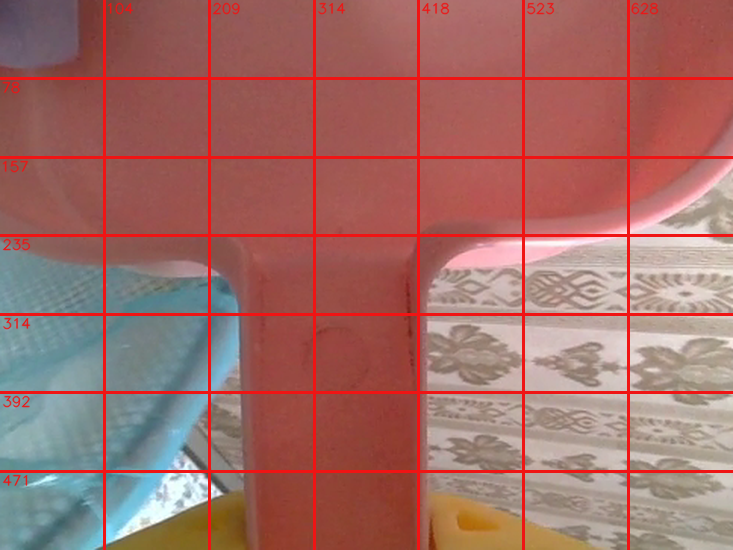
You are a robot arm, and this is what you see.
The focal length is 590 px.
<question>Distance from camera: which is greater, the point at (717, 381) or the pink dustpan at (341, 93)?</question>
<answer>point at (717, 381)</answer>
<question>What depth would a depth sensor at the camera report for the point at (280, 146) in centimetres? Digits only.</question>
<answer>12.0</answer>
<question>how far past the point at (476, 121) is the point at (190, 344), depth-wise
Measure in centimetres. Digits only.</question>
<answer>2.5</answer>
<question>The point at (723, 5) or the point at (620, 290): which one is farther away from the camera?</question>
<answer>point at (620, 290)</answer>
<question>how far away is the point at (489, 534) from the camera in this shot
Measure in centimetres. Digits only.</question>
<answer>7.6</answer>
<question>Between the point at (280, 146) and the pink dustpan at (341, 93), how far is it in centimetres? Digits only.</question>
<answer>1.6</answer>
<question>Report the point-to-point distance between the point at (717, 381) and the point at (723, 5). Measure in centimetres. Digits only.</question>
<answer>32.0</answer>
